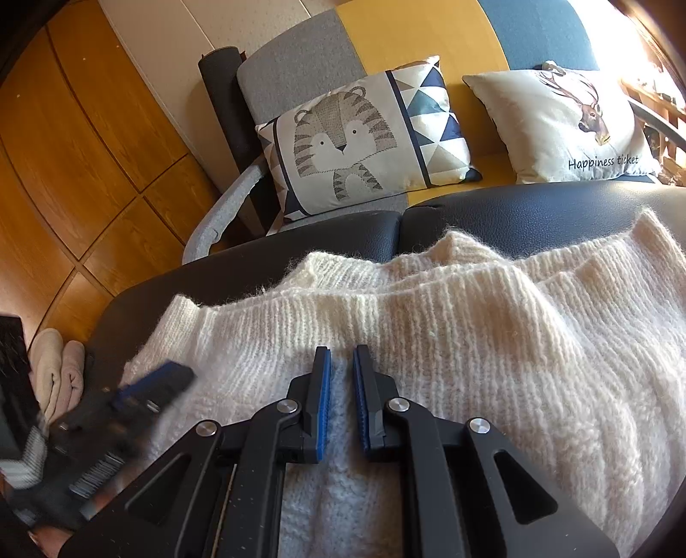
<question>Please determine how far apart the surface at (x=488, y=159) and the surface at (x=233, y=317) are.
Options: 64.2 centimeters | 131.4 centimeters</question>
<answer>64.2 centimeters</answer>
<question>is the surface at (x=525, y=132) nearer to camera compared to the surface at (x=540, y=227)
Options: Yes | No</question>
<answer>No</answer>
<question>Which has the lower depth value, the surface at (x=190, y=250) or the surface at (x=278, y=326)?
Options: the surface at (x=278, y=326) | the surface at (x=190, y=250)</question>
<answer>the surface at (x=278, y=326)</answer>
<question>Check whether the surface at (x=488, y=159) lies at a greater depth than the surface at (x=299, y=223).
Options: Yes | No</question>
<answer>No</answer>
<question>the camera and the surface at (x=233, y=317) more than 9 centimeters apart?
Options: No | Yes</question>
<answer>Yes</answer>
